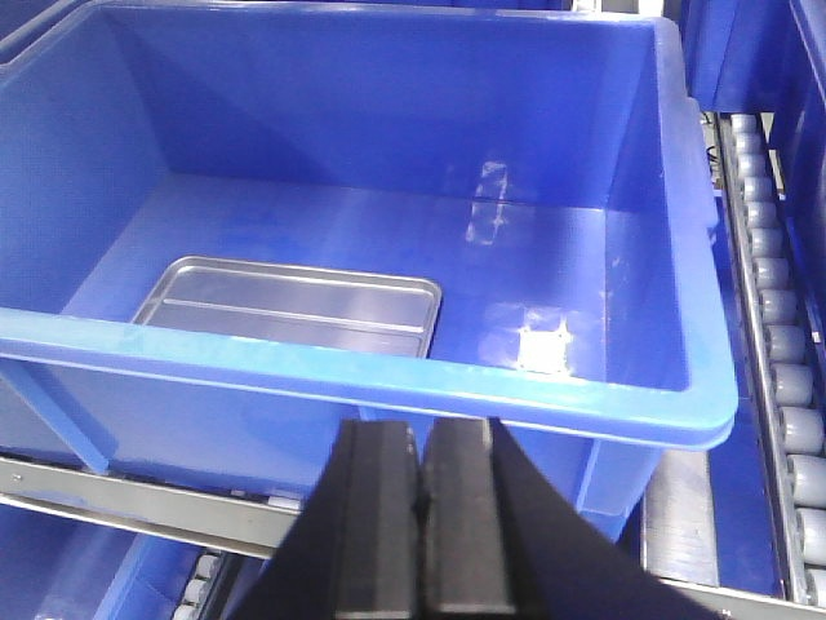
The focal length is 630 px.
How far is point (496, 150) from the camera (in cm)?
54.8
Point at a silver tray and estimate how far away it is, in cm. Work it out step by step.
Location: (291, 305)
Edges: (154, 288), (434, 320)
Span in the image = √((434 - 154)² + (320 - 288)²) = 282 px
Actual span ≈ 23.6 cm
Distance from the camera = focal length · actual span / span in the image = 630 · 23.6 / 282 = 52.7 cm
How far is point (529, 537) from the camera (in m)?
0.079
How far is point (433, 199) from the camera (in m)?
0.593
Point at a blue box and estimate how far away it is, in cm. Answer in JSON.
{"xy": [386, 381], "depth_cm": 25.3}
